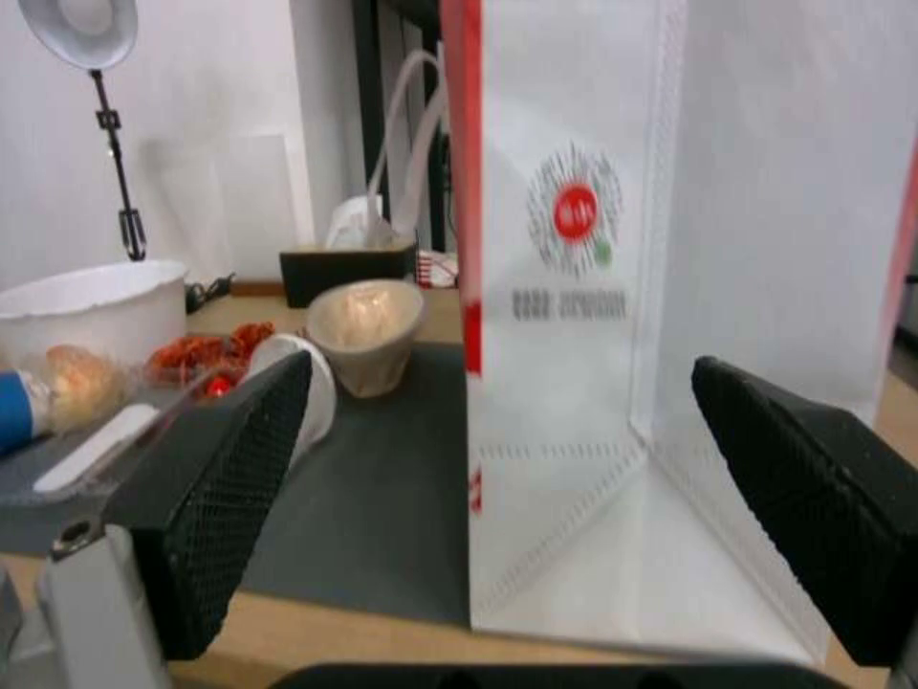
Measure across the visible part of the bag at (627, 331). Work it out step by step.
Real size ≈ 19.1 cm
Edge pixels: (465, 331), (890, 331)
Size in pixels = 890 − 465 = 425 px
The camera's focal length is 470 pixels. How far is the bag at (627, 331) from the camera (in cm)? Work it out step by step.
Depth = focal length × real size / size in pixels = 470 × 19.1 / 425 = 21.1 cm
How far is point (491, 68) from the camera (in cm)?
19.4
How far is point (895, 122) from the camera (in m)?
0.184
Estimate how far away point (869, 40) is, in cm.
17.5
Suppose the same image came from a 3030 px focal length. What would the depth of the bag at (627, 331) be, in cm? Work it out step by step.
Depth = focal length × real size / size in pixels = 3030 × 19.1 / 425 = 136.2 cm
